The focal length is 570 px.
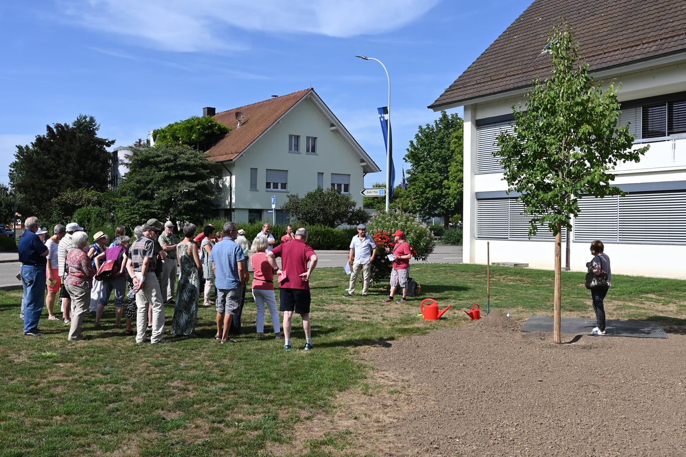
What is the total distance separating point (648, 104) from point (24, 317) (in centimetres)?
1903

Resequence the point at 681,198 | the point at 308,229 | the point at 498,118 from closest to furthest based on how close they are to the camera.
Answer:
the point at 681,198 < the point at 498,118 < the point at 308,229

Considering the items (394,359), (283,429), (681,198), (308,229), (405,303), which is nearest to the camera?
(283,429)

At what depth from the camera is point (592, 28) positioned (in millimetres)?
21172

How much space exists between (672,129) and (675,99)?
0.96 m

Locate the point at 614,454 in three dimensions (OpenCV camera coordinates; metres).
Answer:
(2.19, 1.82, 4.59)

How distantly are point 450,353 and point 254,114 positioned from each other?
4007 centimetres

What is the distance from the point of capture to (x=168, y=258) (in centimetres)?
1195

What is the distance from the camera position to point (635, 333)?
957 cm

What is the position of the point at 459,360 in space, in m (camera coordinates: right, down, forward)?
(1.58, 1.79, 7.72)

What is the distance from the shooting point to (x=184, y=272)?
9055 millimetres

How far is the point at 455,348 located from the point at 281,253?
9.75ft

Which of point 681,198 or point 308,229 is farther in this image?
point 308,229

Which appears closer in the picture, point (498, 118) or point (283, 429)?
point (283, 429)

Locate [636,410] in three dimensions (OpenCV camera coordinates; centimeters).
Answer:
(290, 179, 562)

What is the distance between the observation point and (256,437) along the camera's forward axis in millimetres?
4887

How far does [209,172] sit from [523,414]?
124 feet

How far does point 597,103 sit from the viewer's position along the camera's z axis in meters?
8.40

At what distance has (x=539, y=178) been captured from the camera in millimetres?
8719

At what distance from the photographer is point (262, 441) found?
190 inches

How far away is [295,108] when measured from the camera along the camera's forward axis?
42.7m

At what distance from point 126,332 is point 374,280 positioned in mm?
7355

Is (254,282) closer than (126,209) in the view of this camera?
Yes
